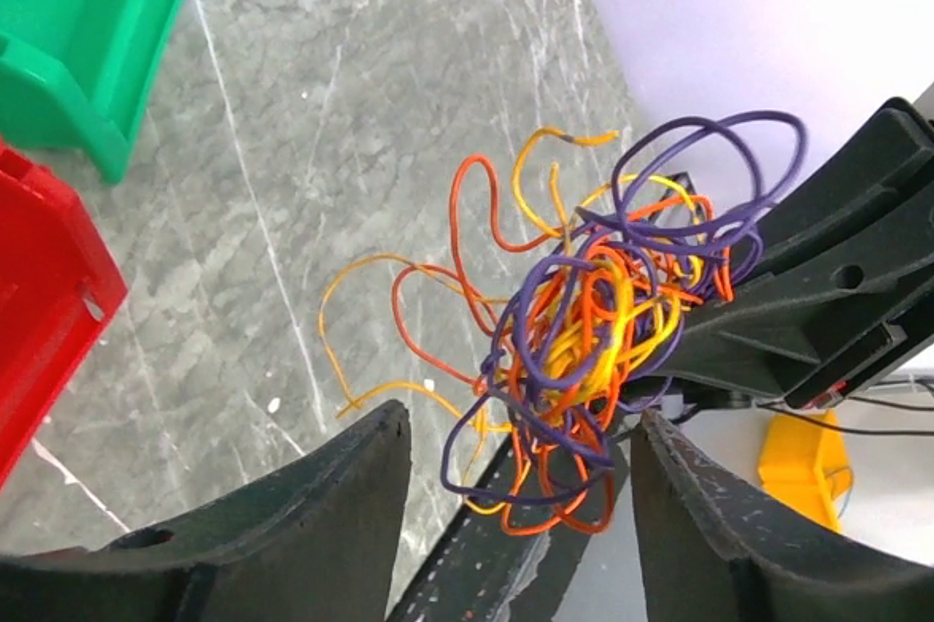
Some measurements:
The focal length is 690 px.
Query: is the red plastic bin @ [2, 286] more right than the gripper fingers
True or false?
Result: False.
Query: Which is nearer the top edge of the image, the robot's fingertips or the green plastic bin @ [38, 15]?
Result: The green plastic bin @ [38, 15].
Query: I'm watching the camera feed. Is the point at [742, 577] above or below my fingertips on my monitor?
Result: Below.
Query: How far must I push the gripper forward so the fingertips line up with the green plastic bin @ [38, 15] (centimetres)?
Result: 19.3 cm.
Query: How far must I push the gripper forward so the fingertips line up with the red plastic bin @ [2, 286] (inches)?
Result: 3.6 in.
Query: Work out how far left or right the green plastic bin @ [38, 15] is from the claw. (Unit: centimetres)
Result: Left by 20.3 cm.
